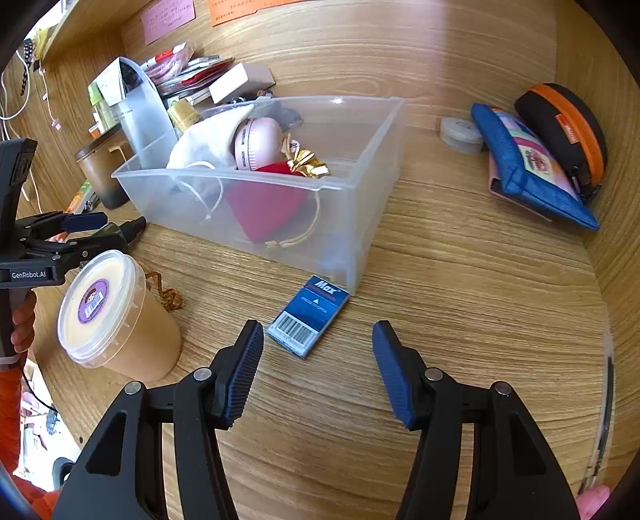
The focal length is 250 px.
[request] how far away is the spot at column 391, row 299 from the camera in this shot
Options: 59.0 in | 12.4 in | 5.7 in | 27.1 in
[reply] 5.7 in
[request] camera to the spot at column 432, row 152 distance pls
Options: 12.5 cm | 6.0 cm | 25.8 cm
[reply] 25.8 cm
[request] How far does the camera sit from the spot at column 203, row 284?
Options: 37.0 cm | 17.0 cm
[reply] 17.0 cm
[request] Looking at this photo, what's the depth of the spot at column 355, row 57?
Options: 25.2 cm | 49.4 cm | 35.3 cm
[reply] 25.2 cm
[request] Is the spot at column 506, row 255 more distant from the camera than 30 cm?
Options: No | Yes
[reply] No
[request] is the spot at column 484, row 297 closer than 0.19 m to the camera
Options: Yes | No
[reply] Yes
